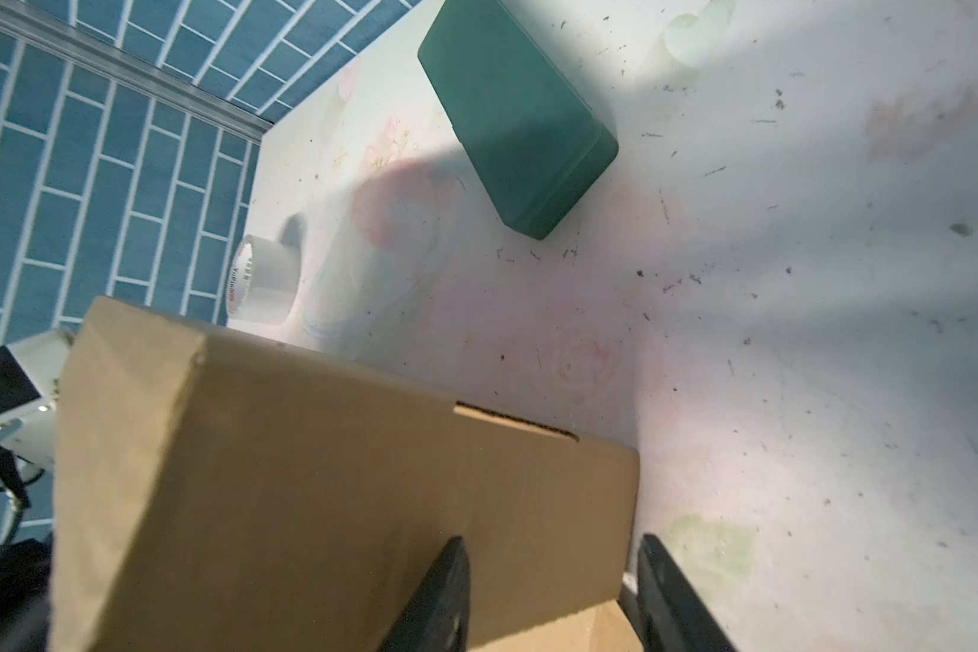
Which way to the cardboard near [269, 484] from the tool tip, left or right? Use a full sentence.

Relative to the end effector, the cardboard near [269, 484] falls on the left.

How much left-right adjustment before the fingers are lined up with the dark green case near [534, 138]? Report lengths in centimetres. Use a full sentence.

Taken left-right from the claw, the dark green case near [534, 138] is located 0.3 cm to the left.

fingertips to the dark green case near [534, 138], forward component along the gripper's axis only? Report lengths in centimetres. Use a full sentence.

The fingertips would come level with the dark green case near [534, 138] after a forward move of 17.4 cm.

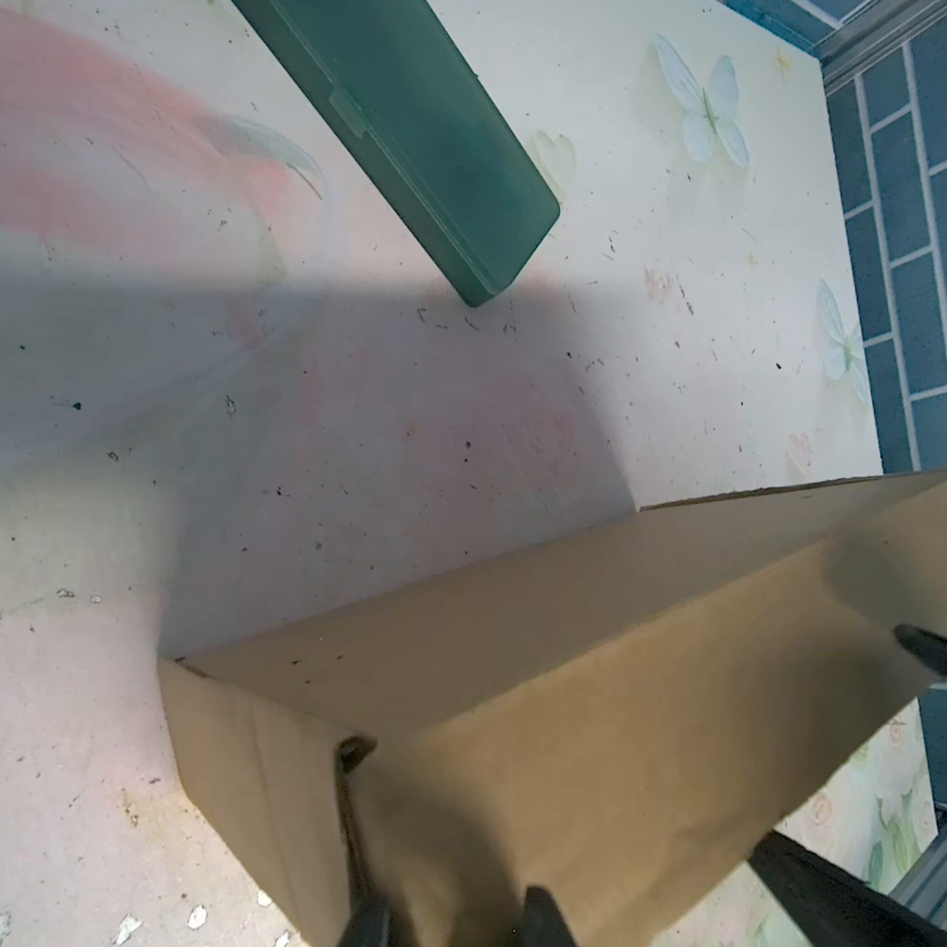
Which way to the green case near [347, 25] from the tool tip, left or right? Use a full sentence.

Relative to the end effector, the green case near [347, 25] falls on the left.

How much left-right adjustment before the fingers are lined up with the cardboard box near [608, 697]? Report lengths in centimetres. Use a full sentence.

Taken left-right from the claw, the cardboard box near [608, 697] is located 3.2 cm to the right.

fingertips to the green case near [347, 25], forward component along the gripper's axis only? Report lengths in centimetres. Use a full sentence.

The fingertips would come level with the green case near [347, 25] after a forward move of 27.4 cm.

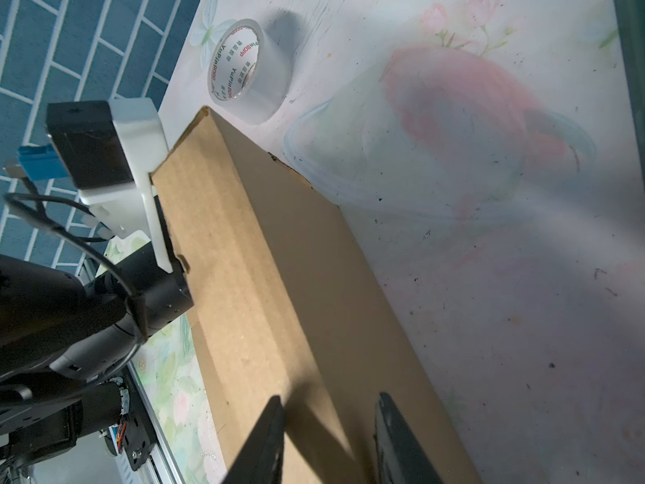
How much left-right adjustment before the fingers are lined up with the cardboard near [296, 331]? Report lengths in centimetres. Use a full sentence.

Taken left-right from the claw, the cardboard near [296, 331] is located 1.0 cm to the left.

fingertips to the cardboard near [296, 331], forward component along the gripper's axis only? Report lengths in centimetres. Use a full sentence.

The fingertips would come level with the cardboard near [296, 331] after a forward move of 1.6 cm.

